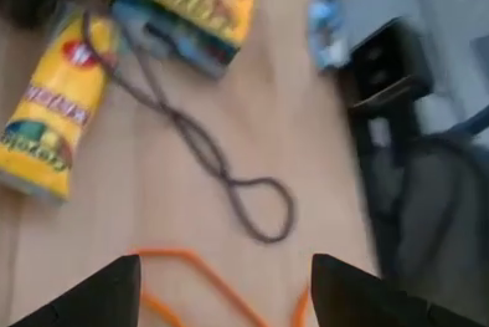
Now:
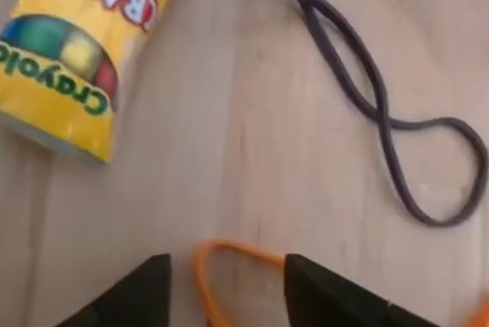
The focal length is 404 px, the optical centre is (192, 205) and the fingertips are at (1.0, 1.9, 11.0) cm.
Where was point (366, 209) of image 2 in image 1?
[226, 233]
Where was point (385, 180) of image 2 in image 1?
[234, 216]
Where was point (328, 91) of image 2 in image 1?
[193, 165]
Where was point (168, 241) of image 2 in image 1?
[103, 255]
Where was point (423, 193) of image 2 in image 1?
[259, 223]
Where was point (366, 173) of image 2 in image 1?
[222, 211]
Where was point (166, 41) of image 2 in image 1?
[91, 135]
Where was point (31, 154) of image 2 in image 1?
[7, 208]
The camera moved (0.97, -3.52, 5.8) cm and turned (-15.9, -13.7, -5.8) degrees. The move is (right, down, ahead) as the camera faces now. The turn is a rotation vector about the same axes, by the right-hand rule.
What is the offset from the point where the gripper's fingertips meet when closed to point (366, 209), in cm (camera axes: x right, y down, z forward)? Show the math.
In image 1: (226, 233)
Lens distortion: small
Corrected for the turn = (226, 233) rotated by (15.9, 13.7, 5.8) degrees = (332, 127)
Disparity in y = 127 - 209 = -82 px
Pixels from centre = 127 - 205 = -78 px
Depth = (focal length * move down - pixels from centre * move ahead) / disparity = (404 * (-3.52) - (-78) * 5.8) / (-82) = (-1422.08 - (-452.4)) / (-82) = -969.68 / (-82) = 11.8 cm
Right of the camera = (x - centre x) * depth / focal length = (366 - 192) * 11.8 / 404 = 5.1 cm
Down from the camera = (y - centre y) * depth / focal length = (209 - 205) * 11.8 / 404 = 0.1 cm
From the fingertips = (right, down, depth) - fingertips = (5.1, 0.1, 11.8) - (1.0, 1.9, 11.0) = (4.1, -1.8, 0.8) cm
Between the fingers? maybe
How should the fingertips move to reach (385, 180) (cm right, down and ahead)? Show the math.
In image 1: (234, 216)
Lens distortion: small
Corrected for the turn = (234, 216) rotated by (15.9, 13.7, 5.8) degrees = (344, 109)
Disparity in y = 109 - 180 = -71 px
Pixels from centre = 109 - 205 = -96 px
Depth = (focal length * move down - pixels from centre * move ahead) / disparity = (404 * (-3.52) - (-96) * 5.8) / (-71) = (-1422.08 - (-556.8)) / (-71) = -865.28 / (-71) = 12.2 cm
Right of the camera = (x - centre x) * depth / focal length = (385 - 192) * 12.2 / 404 = 5.8 cm
Down from the camera = (y - centre y) * depth / focal length = (180 - 205) * 12.2 / 404 = -0.8 cm
From the fingertips = (right, down, depth) - fingertips = (5.8, -0.8, 12.2) - (1.0, 1.9, 11.0) = (4.8, -2.7, 1.2) cm
Between the fingers? no
